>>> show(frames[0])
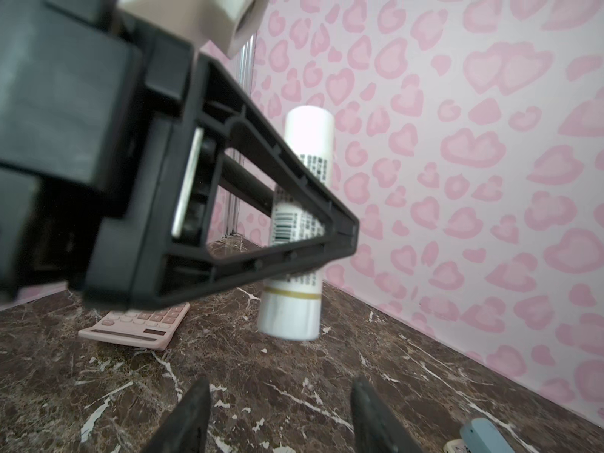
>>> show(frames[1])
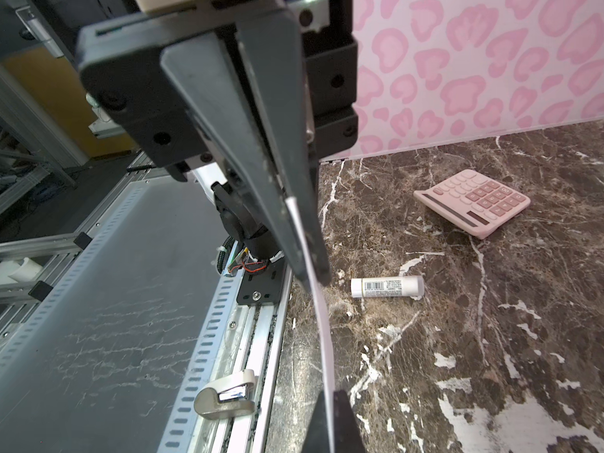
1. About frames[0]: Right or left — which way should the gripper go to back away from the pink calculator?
right
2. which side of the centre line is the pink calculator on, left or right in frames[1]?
right
